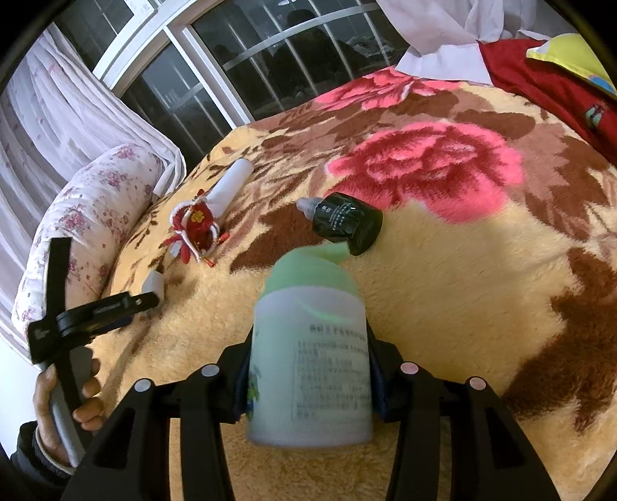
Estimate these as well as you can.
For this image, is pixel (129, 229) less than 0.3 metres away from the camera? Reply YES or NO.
NO
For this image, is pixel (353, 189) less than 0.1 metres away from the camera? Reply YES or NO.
NO
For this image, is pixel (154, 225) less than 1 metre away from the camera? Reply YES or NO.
YES
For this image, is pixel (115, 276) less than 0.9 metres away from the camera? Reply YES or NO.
YES
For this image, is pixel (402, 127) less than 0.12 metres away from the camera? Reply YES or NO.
NO
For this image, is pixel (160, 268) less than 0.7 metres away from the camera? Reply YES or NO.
YES
